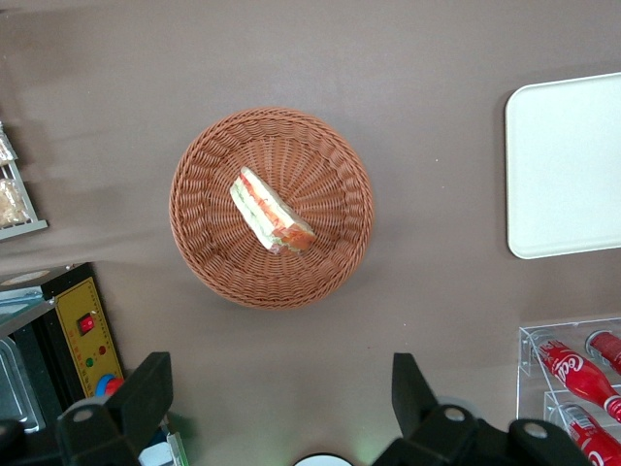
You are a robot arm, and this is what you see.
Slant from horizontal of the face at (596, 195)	0°
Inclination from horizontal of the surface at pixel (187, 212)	55°
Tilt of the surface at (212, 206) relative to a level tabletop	13°
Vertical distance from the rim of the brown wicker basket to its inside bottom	4.5 cm
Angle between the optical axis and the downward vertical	12°
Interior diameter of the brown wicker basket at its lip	27.3 cm
